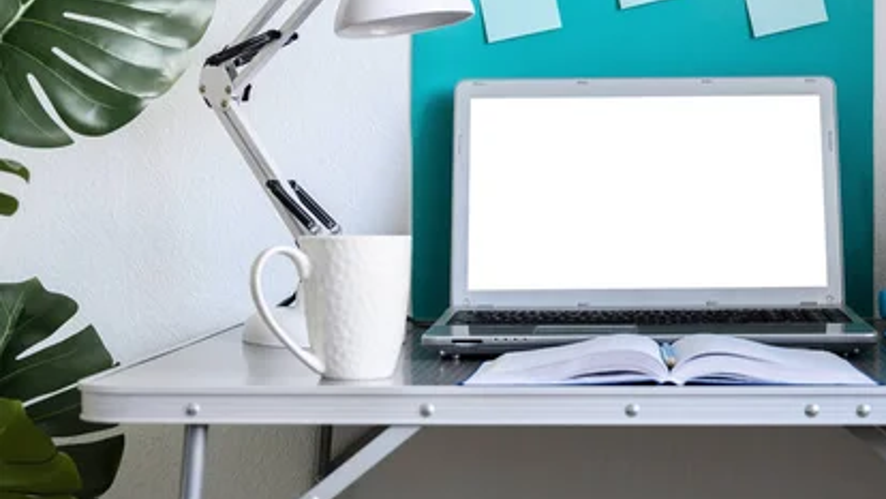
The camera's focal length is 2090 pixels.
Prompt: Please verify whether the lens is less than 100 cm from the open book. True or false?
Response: false

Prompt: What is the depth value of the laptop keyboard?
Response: 194 cm or so.

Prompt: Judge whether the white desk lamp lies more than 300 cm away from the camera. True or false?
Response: false

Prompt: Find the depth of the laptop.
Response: Around 200 cm.

